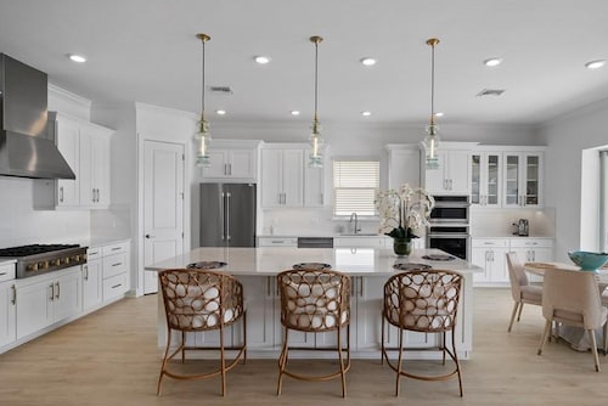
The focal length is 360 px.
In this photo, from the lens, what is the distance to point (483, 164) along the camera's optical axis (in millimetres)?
5937

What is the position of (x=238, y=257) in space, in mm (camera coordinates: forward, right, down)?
(3431, -601, 512)

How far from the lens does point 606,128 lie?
453 cm

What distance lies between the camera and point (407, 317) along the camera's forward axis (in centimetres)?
259

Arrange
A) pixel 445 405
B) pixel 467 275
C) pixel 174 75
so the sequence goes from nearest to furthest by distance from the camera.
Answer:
pixel 445 405 < pixel 467 275 < pixel 174 75

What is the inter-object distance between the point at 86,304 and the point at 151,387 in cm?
222

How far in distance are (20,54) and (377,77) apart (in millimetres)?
3508

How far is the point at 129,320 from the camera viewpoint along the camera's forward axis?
173 inches

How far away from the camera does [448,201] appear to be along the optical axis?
5.79m

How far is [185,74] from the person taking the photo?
4038 mm

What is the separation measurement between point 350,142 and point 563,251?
3.88m

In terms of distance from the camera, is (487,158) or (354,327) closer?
(354,327)

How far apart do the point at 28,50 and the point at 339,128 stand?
4225mm

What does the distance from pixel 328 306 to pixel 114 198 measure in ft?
13.6

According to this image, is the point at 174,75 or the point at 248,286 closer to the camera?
the point at 248,286

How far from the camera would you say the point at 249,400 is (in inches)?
102

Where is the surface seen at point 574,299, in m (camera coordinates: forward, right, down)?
(2.95, 2.37, 0.85)

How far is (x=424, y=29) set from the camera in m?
2.79

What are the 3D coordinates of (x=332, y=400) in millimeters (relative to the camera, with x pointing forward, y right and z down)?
(2561, 214, 1424)

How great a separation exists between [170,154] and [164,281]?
3441 mm

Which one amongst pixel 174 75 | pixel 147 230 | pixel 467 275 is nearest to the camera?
pixel 467 275

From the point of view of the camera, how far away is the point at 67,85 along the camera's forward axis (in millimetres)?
4587

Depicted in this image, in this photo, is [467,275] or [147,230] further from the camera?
[147,230]
